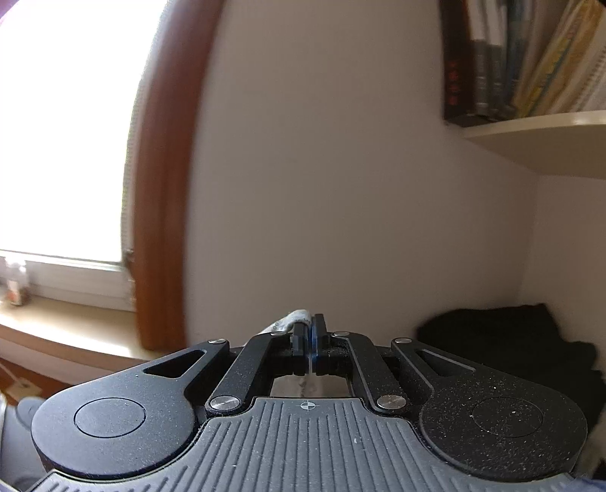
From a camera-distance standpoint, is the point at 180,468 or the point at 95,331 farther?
the point at 95,331

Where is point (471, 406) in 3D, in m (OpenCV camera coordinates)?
(0.039, 0.036, 0.053)

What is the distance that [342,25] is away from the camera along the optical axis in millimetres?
297

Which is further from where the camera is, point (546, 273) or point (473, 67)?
point (546, 273)

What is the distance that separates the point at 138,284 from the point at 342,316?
0.886 feet

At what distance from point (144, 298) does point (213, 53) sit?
1.045 ft

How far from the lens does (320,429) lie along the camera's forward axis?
0.053 m

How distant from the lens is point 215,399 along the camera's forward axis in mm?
61

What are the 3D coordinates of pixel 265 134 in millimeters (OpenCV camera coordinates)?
(-50, -140, 316)

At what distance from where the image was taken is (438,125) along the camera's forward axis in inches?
13.49

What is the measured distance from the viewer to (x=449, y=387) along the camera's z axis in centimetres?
6.1

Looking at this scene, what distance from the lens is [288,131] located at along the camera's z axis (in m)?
0.320

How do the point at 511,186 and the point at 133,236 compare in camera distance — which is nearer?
the point at 133,236

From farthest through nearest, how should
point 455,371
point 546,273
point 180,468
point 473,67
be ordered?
point 546,273
point 473,67
point 455,371
point 180,468

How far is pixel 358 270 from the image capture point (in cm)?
37.2

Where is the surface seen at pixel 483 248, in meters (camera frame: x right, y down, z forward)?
(0.275, -0.008, 0.394)

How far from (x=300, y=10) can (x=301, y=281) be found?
0.371 metres

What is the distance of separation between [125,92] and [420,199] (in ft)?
1.689

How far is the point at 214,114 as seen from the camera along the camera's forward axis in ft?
0.986

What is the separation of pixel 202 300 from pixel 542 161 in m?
0.539

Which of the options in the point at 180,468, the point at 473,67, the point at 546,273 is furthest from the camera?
the point at 546,273

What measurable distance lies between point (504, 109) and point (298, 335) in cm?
36.7

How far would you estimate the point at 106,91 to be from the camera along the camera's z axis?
0.360 m
